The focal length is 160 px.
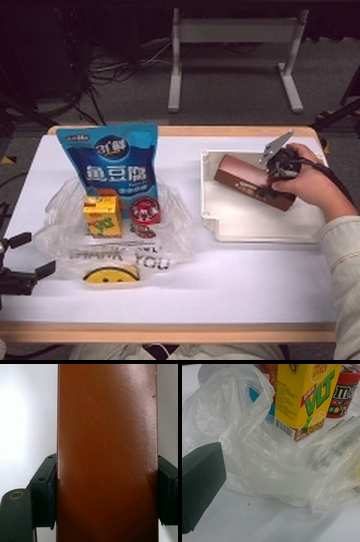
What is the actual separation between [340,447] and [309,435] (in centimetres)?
7.9

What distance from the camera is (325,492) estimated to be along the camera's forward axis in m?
0.142

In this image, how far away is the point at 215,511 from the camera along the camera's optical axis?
15.1 centimetres

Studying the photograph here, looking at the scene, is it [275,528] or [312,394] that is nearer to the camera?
[275,528]

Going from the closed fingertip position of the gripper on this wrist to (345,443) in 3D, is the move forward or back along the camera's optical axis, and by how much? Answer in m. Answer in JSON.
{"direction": "forward", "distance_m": 0.040}

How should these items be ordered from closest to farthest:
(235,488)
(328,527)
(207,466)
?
(207,466), (328,527), (235,488)

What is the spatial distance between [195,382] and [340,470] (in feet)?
1.034

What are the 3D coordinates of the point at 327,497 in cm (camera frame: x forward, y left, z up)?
(14.2, -5.1, -4.1)

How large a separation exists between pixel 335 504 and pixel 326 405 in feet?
0.419

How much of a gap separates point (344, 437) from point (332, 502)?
64 mm

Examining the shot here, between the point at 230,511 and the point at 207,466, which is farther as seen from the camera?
the point at 230,511

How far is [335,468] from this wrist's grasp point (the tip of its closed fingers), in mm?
51

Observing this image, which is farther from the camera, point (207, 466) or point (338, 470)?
point (338, 470)

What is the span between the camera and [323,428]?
0.781 feet

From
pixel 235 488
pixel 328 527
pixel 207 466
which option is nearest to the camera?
pixel 207 466

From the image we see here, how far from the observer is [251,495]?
161mm

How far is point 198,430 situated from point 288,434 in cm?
10.4

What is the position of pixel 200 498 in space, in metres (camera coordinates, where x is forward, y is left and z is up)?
(0.072, 0.029, -0.019)

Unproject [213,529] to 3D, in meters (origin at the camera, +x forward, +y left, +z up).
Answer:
(0.139, 0.047, -0.063)

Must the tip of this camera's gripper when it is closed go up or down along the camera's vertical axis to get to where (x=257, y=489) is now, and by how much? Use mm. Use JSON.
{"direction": "down", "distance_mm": 34}

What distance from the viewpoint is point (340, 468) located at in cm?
14.5

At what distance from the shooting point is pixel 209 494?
0.078 meters

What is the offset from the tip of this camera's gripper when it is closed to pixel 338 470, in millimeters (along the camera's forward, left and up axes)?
(35, -39, -14)

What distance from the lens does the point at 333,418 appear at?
255mm

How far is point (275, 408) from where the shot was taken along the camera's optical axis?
0.199 metres

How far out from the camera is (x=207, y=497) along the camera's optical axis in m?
0.077
